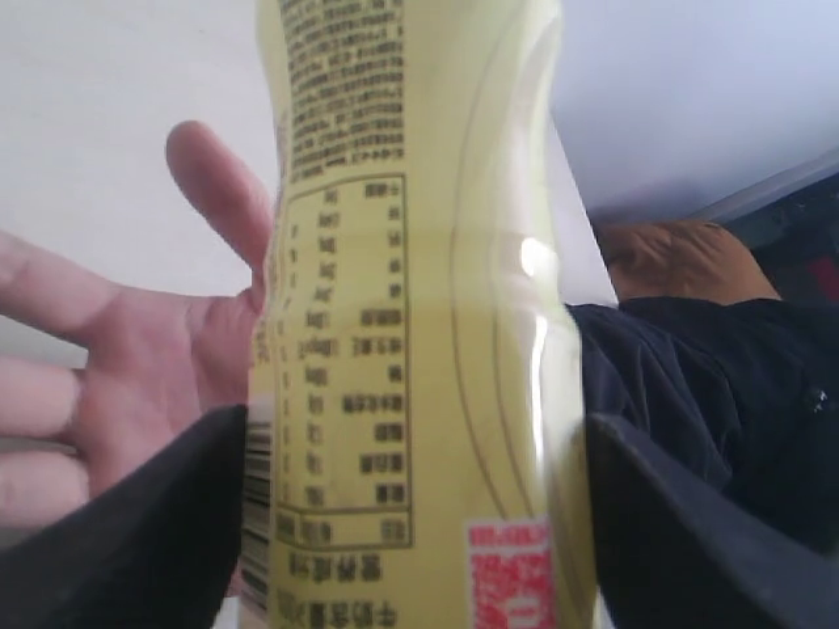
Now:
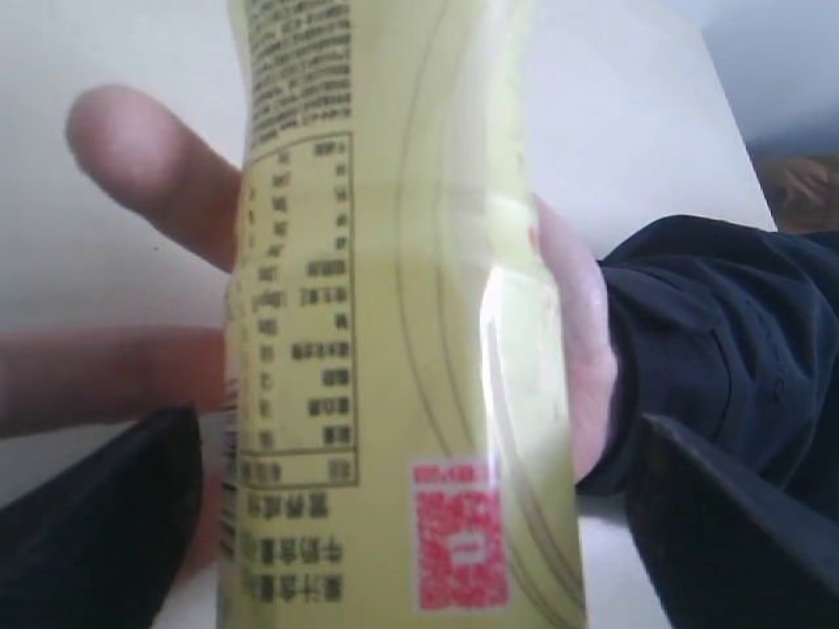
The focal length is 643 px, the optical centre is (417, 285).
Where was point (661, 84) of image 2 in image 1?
hidden
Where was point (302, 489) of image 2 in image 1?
moved
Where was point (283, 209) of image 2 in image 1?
moved
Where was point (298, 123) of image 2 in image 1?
moved
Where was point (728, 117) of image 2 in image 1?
[572, 192]
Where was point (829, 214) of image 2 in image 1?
[671, 274]
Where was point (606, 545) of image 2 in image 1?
hidden
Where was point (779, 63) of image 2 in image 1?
[620, 143]
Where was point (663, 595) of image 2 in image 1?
on the gripper
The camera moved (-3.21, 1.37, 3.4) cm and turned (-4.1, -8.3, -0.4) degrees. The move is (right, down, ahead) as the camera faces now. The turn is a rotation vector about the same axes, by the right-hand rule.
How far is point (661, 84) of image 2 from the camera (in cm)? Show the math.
Same point in image 1: hidden, so can't triangulate
Estimated depth ≈ 53.9 cm
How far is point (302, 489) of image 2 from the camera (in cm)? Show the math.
Same point in image 1: it moved, so can't triangulate
Estimated depth ≈ 7.5 cm
